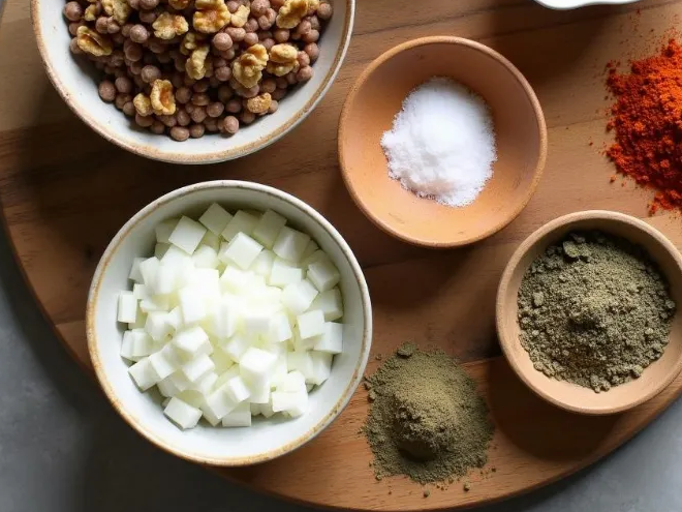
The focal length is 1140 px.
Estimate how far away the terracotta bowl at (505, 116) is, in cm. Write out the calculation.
Opposite edges: (441, 35), (441, 247)
True size ~ 9.8 cm
Apparent size = 247 - 35 = 212 px
Depth = focal length * true size / apparent size = 1140 * 9.8 / 212 = 52.7 cm
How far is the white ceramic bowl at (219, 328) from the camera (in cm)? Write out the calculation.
Opposite edges: (86, 323), (372, 323)
True size ~ 12.4 cm
Apparent size = 372 - 86 = 286 px
Depth = focal length * true size / apparent size = 1140 * 12.4 / 286 = 49.4 cm
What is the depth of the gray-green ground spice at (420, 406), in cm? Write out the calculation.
Opposite edges: (428, 351), (428, 484)
True size ~ 6.1 cm
Apparent size = 484 - 351 = 133 px
Depth = focal length * true size / apparent size = 1140 * 6.1 / 133 = 52.3 cm
